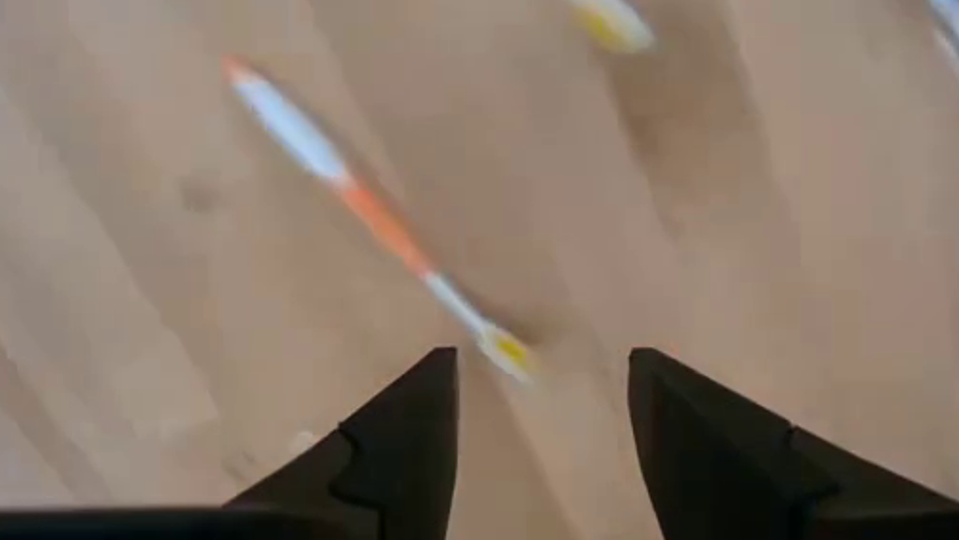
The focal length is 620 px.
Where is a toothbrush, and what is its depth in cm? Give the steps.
Location: (286, 123)
Opposite edges: (226, 63), (530, 371)
Size in pixels = sqrt((530 - 226)**2 + (371 - 63)**2) = 433 px
True size ~ 18.2 cm
Depth = focal length * true size / size in pixels = 620 * 18.2 / 433 = 26.1 cm
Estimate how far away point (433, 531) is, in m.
0.083
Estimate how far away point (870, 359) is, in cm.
25.9
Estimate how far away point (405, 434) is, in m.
0.072
